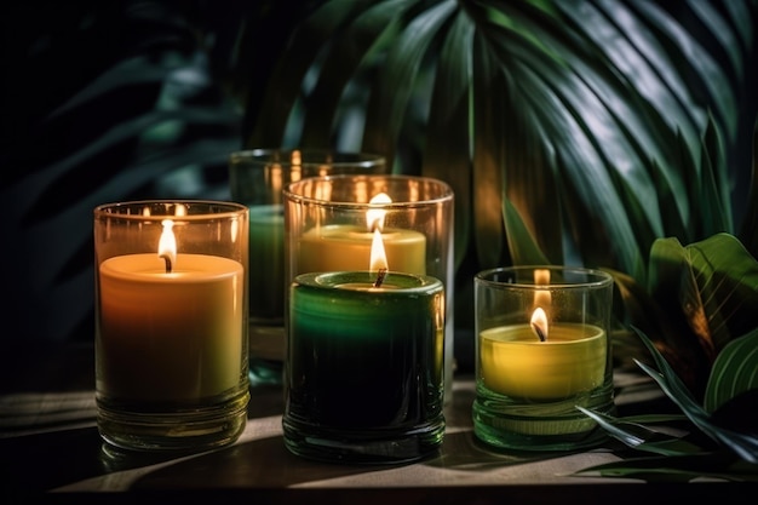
Question: Depth reading at the glass base near (362, 442)?
Answer: roughly 85 cm

Question: how far away is the glass rim near (368, 177) from the camera in this shot
Answer: roughly 98 cm

Question: how far away is the lit candle near (367, 349) from the camera in this shot
Answer: roughly 85 cm

Question: Is the green leaf near (642, 436) nearer the camera than the spot at (733, 145) is? (Y/N)
Answer: Y

Question: Which object, the spot at (469, 97) or the glass candle holder near (368, 316), has more distance to the camera?
Answer: the spot at (469, 97)

Question: Checking: how far is the candle near (170, 327) from the green leaf near (642, 436)?
Answer: roughly 23 cm

Question: Is the candle near (170, 327) more distant from the camera than 40 cm? (Y/N)
Answer: Y

Question: How far do you reckon the glass candle holder near (368, 316) is from the spot at (469, 97)?
Answer: roughly 29 cm

